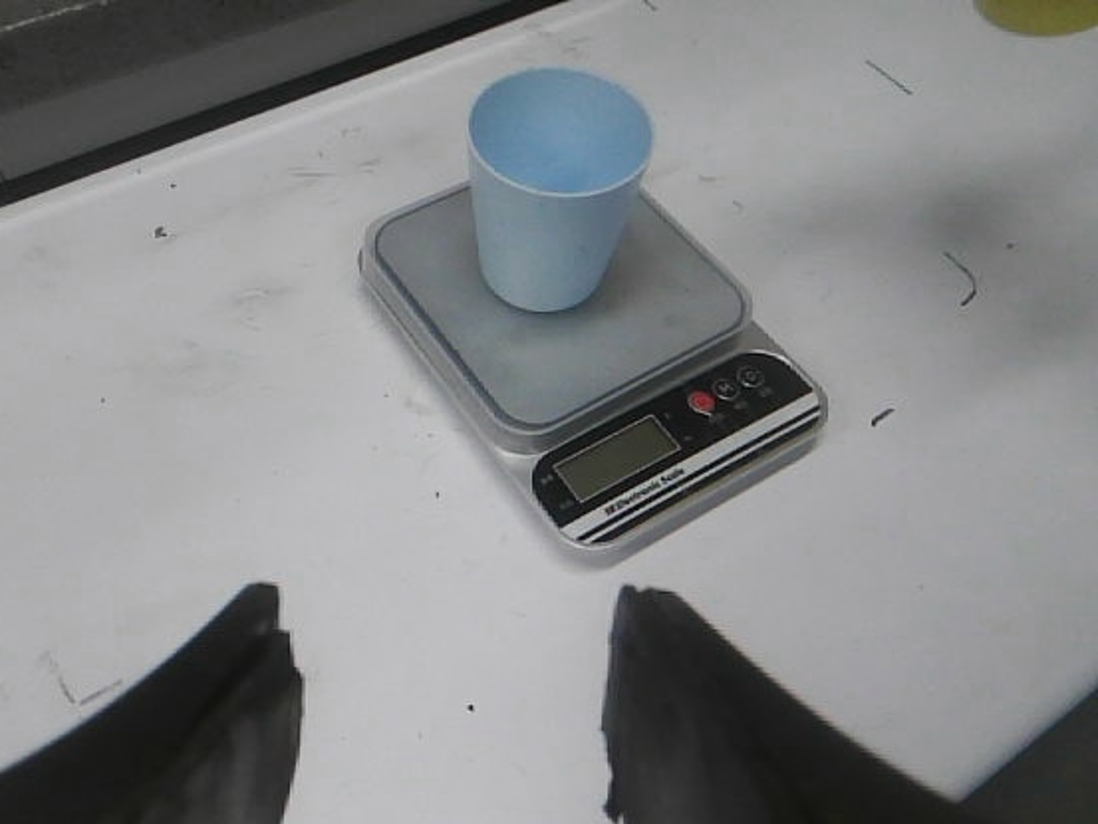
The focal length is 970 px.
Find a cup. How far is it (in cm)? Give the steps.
Location: (556, 137)
Edge pixels: (560, 68), (560, 308)
Size in pixels = 308 − 68 = 240 px
Physical size ≈ 10.0 cm
Distance = focal length × physical size ÷ size in pixels = 970 × 10.0 ÷ 240 = 40.4 cm
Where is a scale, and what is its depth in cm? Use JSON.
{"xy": [632, 408], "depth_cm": 43.0}
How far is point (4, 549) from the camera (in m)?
0.410
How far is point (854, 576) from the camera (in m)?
0.414
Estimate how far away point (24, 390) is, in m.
0.455
